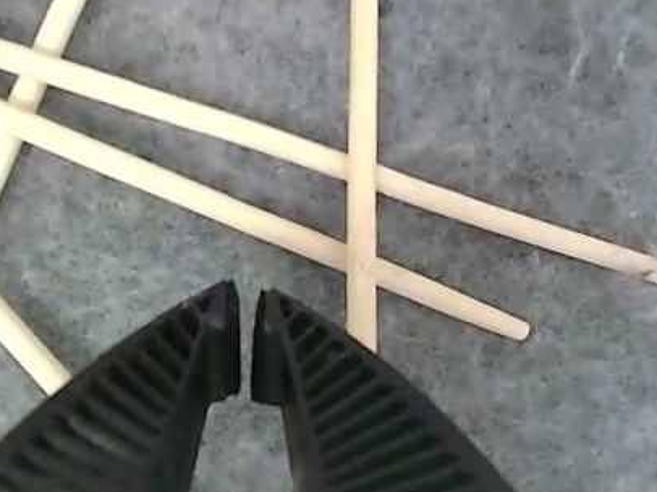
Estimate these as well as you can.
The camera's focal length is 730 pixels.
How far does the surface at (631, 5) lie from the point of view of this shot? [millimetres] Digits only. 173
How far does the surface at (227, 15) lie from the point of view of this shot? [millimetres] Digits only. 156
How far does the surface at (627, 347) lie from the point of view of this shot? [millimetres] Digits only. 173
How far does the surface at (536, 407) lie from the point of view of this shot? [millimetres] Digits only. 169
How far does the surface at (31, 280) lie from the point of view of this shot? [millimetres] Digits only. 147
